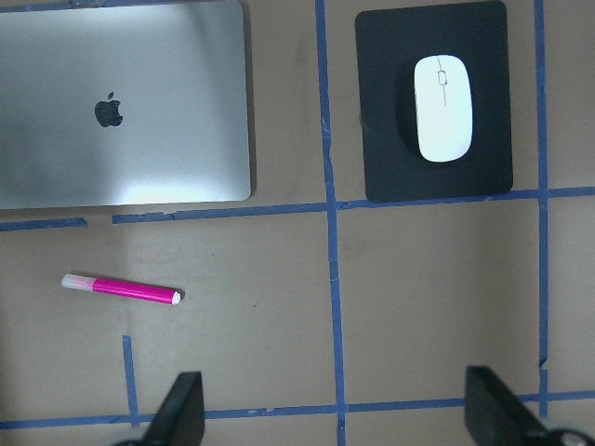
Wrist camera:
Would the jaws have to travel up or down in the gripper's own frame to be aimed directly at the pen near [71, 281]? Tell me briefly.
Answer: It's down.
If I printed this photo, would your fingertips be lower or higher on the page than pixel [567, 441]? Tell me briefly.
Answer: In the photo, the fingertips appear higher than pixel [567, 441].
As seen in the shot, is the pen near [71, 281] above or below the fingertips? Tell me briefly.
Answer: In the shot, the pen near [71, 281] is above the fingertips.
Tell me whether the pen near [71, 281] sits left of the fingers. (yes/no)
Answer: Yes.
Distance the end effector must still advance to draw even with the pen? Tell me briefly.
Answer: 337 mm forward.
